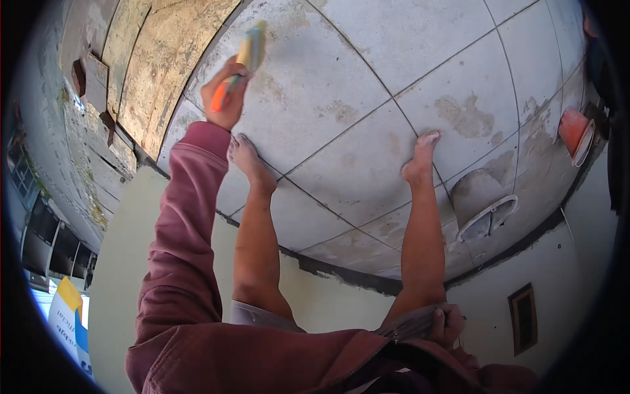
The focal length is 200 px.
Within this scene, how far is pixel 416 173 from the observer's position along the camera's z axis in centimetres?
52.0

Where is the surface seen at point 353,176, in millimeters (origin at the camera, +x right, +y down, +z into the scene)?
(122, 36, 631)

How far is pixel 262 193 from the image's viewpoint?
1.753ft

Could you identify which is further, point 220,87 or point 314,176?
point 314,176

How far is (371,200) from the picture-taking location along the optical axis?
0.701 m

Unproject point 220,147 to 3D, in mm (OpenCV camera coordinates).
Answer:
(-136, -26, 266)

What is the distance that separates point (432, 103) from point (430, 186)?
225 millimetres

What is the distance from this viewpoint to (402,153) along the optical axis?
553mm

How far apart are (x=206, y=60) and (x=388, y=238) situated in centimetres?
99.9

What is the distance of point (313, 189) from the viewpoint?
26.32 inches

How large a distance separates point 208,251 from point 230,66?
0.256m

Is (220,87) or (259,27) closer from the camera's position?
(220,87)

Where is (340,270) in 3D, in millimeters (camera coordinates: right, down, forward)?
(159, 673, 1163)

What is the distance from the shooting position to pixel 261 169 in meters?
0.569

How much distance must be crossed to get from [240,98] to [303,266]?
94.0 centimetres

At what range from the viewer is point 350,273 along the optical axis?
1.213 m

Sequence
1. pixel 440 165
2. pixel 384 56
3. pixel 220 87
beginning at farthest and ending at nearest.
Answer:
pixel 440 165 → pixel 384 56 → pixel 220 87

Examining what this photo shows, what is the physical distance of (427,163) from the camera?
487 mm

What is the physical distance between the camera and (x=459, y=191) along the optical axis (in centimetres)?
60.4

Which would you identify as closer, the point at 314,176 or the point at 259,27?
the point at 259,27

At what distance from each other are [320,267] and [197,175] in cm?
101.4

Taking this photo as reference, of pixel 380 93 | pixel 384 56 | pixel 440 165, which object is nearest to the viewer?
pixel 384 56

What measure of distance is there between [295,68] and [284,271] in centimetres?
81.2
